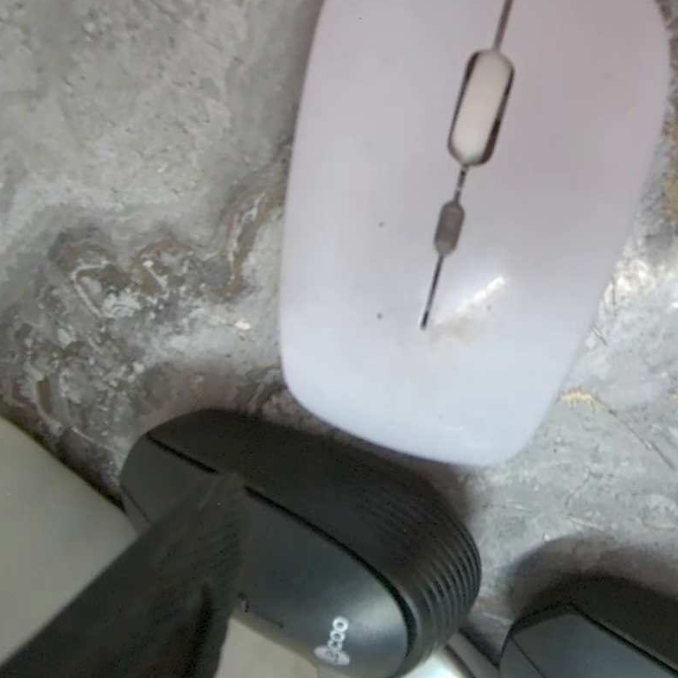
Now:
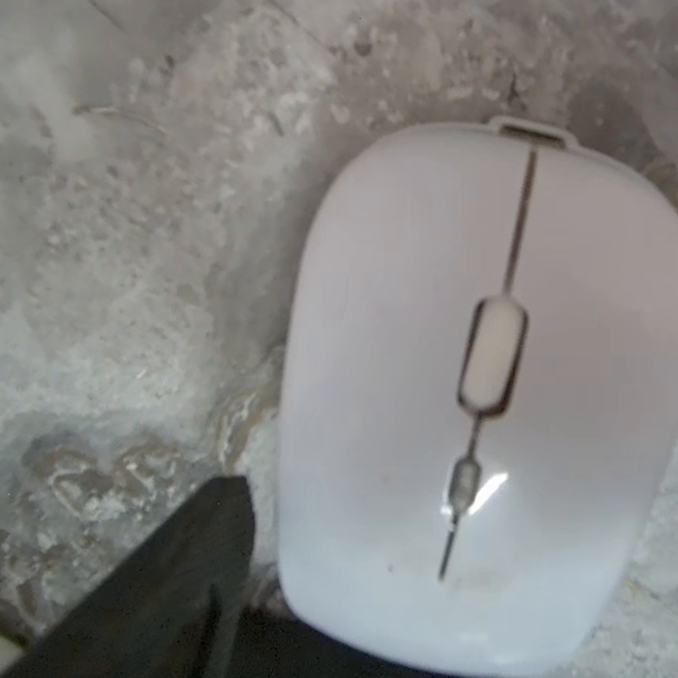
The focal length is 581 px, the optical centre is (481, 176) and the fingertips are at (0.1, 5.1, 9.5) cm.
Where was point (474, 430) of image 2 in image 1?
[460, 179]
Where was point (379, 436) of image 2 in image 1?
[376, 183]
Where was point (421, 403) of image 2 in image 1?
[415, 150]
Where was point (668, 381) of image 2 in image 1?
[631, 148]
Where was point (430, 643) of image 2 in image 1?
[407, 415]
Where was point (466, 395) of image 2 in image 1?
[455, 143]
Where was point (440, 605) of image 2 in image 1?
[420, 361]
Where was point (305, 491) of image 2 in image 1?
[307, 240]
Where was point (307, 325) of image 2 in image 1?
[316, 83]
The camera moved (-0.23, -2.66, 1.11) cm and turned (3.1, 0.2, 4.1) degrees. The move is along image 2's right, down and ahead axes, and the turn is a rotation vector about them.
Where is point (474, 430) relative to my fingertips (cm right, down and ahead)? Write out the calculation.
In image 1: (460, 179)
Lens distortion: small
Without the rotation = (460, 179) rotated by (-3.1, -0.2, -4.1) degrees = (459, 212)
Parallax in y = 212 − 430 = -218 px
Pixels from centre = 212 − 176 = 36 px
Depth = (focal length × move down − pixels from centre × move ahead) / parallax = (581 × (-2.66) − 36 × 1.11) / (-218) = (-1545.46 − 39.96) / (-218) = -1585.42 / (-218) = 7.3 cm
Right of the camera ≈ -0.1 cm
Down from the camera ≈ 3.0 cm
Offset = (right, down, depth) − fingertips = (-0.1, 3.0, 7.3) − (0.1, 5.1, 9.5) = (-0.2, -2.1, -2.2) cm
Would the fingertips close on that exact spot? no
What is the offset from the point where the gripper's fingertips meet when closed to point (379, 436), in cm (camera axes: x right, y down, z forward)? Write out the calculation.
In image 1: (376, 183)
Lens distortion: small
Without the rotation = (376, 183) rotated by (-3.1, -0.2, -4.1) degrees = (376, 222)
Parallax in y = 222 − 436 = -214 px
Pixels from centre = 222 − 176 = 46 px
Depth = (focal length × move down − pixels from centre × move ahead) / parallax = (581 × (-2.66) − 46 × 1.11) / (-214) = (-1545.46 − 51.06) / (-214) = -1596.52 / (-214) = 7.5 cm
Right of the camera ≈ -1.3 cm
Down from the camera ≈ 3.1 cm
Offset = (right, down, depth) − fingertips = (-1.3, 3.1, 7.5) − (0.1, 5.1, 9.5) = (-1.4, -2.0, -2.0) cm
Would the fingertips close on that exact spot? no
